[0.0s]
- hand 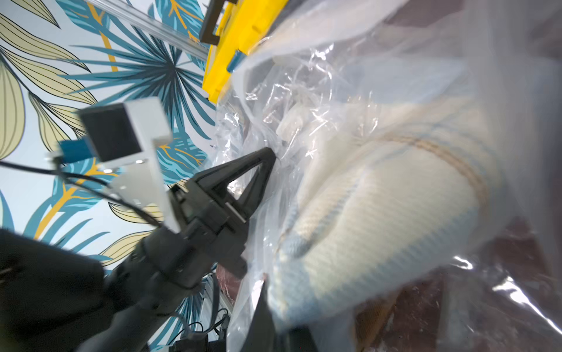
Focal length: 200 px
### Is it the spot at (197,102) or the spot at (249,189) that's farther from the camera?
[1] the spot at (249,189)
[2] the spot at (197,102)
[2] the spot at (197,102)

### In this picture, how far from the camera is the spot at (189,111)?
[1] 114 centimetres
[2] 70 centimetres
[2] 70 centimetres

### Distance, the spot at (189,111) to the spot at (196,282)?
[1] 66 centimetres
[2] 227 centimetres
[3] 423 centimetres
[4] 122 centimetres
[1] 66 centimetres

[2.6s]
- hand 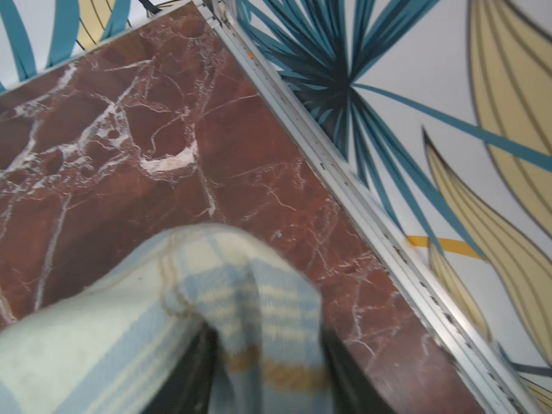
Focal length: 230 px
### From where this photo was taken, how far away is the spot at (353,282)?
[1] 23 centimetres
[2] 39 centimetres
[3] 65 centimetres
[1] 23 centimetres

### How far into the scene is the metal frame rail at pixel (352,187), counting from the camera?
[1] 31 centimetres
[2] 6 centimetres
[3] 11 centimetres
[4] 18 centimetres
[1] 31 centimetres

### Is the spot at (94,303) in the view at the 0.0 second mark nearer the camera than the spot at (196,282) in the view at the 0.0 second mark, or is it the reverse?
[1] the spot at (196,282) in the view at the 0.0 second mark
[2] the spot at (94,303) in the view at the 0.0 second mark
[2] the spot at (94,303) in the view at the 0.0 second mark

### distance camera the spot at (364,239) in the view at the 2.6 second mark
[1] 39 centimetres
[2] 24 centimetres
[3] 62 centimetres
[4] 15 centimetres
[2] 24 centimetres

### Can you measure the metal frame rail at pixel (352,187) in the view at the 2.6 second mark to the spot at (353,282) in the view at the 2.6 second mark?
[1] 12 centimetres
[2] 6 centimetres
[1] 12 centimetres

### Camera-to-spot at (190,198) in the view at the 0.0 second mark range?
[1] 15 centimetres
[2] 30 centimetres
[1] 15 centimetres

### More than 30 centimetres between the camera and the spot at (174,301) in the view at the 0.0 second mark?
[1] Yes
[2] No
[2] No

